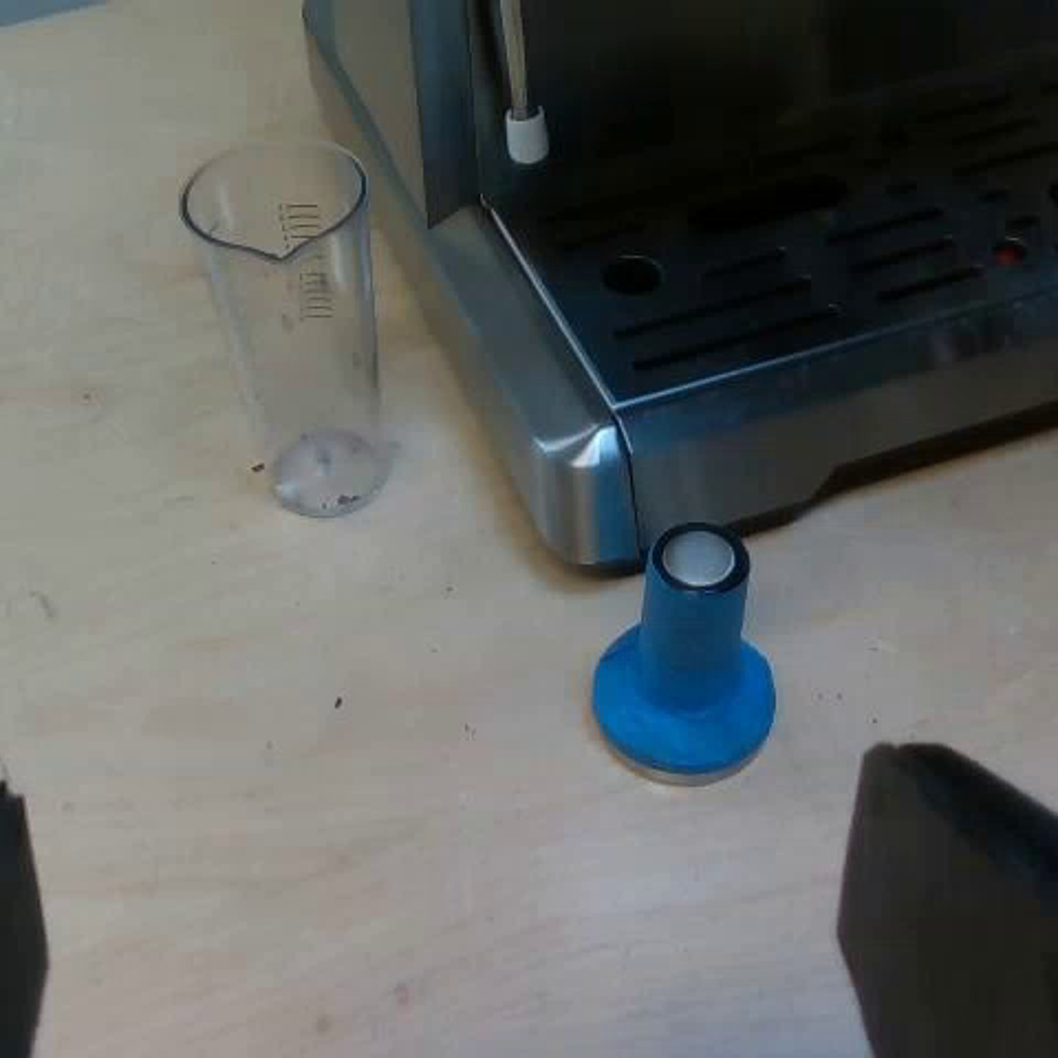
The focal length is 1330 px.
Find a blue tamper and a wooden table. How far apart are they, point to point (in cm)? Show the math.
Blue tamper: pixel (686, 675), depth ≈ 35.0 cm
Wooden table: pixel (12, 552), depth ≈ 45.0 cm
Gap in the image plane ≈ 20.8 cm
Depth gap = 45.0 − 35.0 = 10.0 cm
Straight-line distance = √(gap in the image plane² + depth gap²) = √(20.8² + 10.0²) = 23.1 cm
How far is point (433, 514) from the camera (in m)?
0.444
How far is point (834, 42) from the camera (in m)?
0.458
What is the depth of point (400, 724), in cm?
39.2
